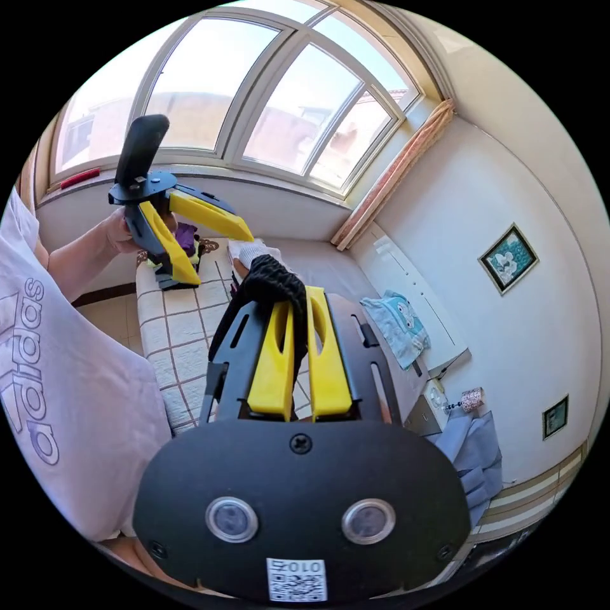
### nearer the camera? point 265,173 or point 347,276
point 265,173

### What's the camera's distance to point 421,210 (feet)?
5.0 feet

### Is point 408,406 less than 1.8 feet away from where the picture was taken? True or false?
false

### whether point 185,239 is farther from the viewer than point 359,159
True or false?
false

### Guess how far point 402,298 is from the lens. Measure in feet.
6.0 feet

